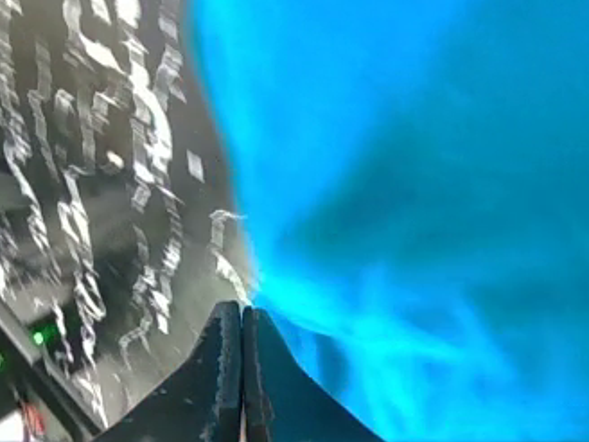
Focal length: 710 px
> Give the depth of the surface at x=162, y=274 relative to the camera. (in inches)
12 inches
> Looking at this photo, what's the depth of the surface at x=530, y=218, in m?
0.16 meters
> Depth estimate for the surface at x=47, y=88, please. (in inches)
13 inches
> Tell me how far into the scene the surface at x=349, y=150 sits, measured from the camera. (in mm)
190 millimeters
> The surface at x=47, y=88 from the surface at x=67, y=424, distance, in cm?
31 centimeters
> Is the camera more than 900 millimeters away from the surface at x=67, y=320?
nope
